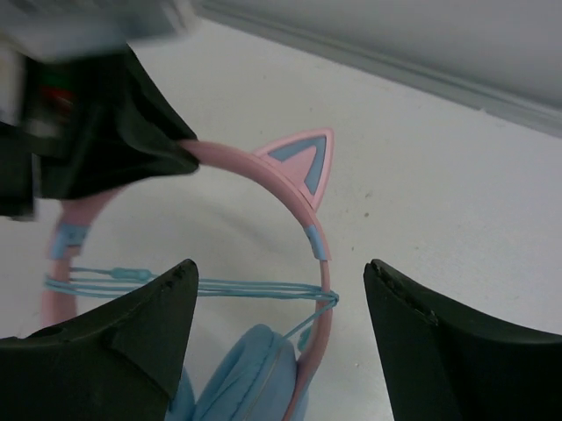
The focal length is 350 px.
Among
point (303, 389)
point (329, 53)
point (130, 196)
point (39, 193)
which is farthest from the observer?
point (329, 53)

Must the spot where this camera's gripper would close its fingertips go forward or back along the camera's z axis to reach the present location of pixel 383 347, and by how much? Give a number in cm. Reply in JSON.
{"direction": "back", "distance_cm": 2.6}

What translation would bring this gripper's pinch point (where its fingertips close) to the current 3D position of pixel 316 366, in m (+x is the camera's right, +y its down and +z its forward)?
(0.023, 0.072, 0.066)

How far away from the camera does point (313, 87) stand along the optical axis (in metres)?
0.53

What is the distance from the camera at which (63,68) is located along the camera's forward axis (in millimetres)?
110

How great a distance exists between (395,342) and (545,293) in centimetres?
34.3

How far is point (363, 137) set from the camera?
1.552 feet

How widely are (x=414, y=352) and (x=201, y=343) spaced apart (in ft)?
1.16

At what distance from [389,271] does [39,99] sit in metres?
0.13

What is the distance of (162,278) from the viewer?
11.9 cm

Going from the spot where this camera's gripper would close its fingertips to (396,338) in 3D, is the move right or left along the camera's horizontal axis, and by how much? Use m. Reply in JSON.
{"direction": "right", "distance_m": 0.037}

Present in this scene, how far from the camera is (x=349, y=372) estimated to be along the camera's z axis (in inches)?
14.22

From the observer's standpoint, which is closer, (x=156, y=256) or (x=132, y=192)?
(x=156, y=256)

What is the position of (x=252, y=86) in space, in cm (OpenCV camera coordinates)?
(-4.9, -20.1, 55.2)

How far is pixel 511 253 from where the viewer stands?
14.83 inches

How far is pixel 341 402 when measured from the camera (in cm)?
35.2

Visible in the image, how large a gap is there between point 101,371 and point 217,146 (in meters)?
0.15

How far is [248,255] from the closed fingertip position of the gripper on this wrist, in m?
0.29

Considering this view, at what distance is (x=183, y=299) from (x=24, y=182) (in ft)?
0.25

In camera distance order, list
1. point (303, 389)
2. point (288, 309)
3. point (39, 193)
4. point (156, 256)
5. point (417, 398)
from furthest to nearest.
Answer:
point (156, 256)
point (288, 309)
point (303, 389)
point (39, 193)
point (417, 398)

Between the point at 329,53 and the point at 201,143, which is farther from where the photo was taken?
the point at 329,53

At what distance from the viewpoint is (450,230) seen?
40.0cm

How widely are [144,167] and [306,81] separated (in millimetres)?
405

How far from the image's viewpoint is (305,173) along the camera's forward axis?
0.690ft

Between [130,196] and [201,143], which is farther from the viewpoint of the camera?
[130,196]

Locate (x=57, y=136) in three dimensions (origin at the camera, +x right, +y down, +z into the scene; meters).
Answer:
(-0.079, -0.027, 0.121)

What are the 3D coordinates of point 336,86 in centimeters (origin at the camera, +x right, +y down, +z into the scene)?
(8.1, -19.0, 52.1)
